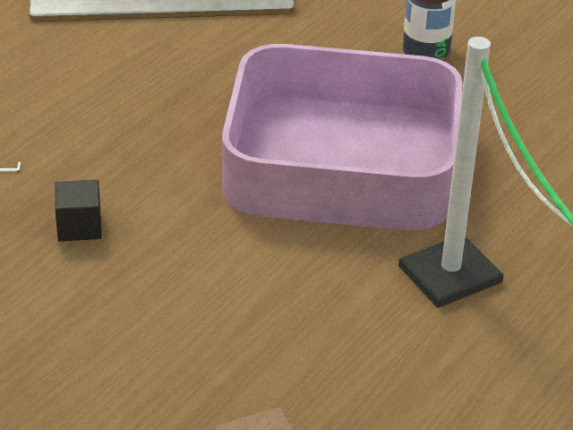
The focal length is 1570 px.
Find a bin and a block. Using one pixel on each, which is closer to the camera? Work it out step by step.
Bin: at (342, 130), depth ≈ 185.1 cm
Block: at (78, 210), depth ≈ 166.5 cm
Compare the depths: 166.5 < 185.1
Closer to the camera: block
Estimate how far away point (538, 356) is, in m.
1.577
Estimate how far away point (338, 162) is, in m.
1.804
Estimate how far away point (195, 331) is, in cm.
159.3
